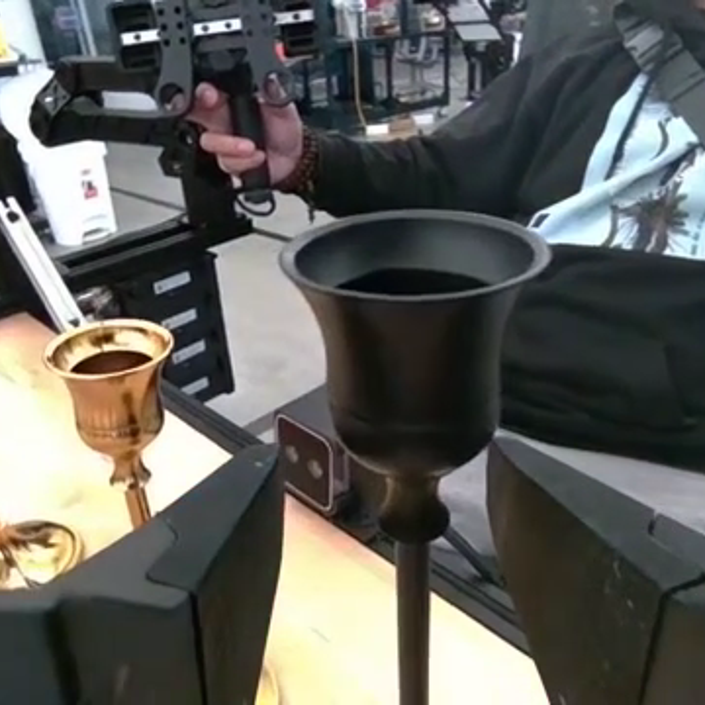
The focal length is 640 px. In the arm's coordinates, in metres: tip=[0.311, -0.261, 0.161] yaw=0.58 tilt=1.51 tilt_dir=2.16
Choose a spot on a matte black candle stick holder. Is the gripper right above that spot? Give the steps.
Matte black candle stick holder: at (416, 322)
Spot straight below the gripper: (391, 468)
Offset right in the image ≈ 0.003 m
Offset up in the image ≈ -0.025 m (measured parallel to the ground, though from here the point appears above the landing spot)
Image right, in the arm's axes = (cos(yaw), sin(yaw)) = (cos(0.58), sin(0.58)) = (0.836, 0.548)
Image up, in the arm's axes = (-sin(yaw), cos(yaw)) = (-0.548, 0.836)
Move = offset right * image right + offset up * image up = 0.003 * (0.836, 0.548) + (-0.025) * (-0.548, 0.836) = (0.016, -0.019) m
New position = tip + move = (0.311, -0.261) + (0.016, -0.019) = (0.327, -0.280) m
Distance to move = sqrt(0.016^2 + (-0.019)^2) = 0.025 m
Lined up (within 0.02 m)? 0.025 >= 0.02, so no
